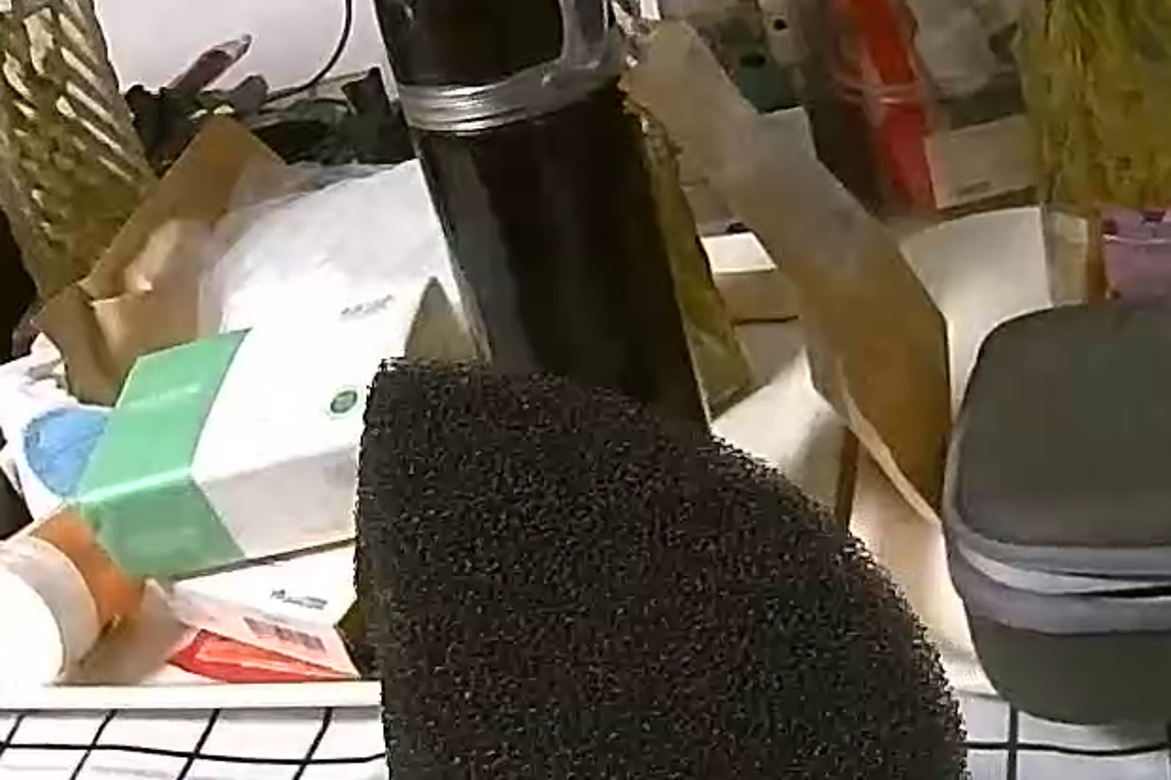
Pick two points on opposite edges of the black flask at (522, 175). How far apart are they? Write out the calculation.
Actual size ≈ 5.9 cm
Endpoints: (433, 197), (640, 147)
Size in pixels = sqrt((640 - 433)^2 + (197 - 147)^2) = 213 px
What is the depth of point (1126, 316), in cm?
43.0
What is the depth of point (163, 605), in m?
0.541
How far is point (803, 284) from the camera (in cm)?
42.2
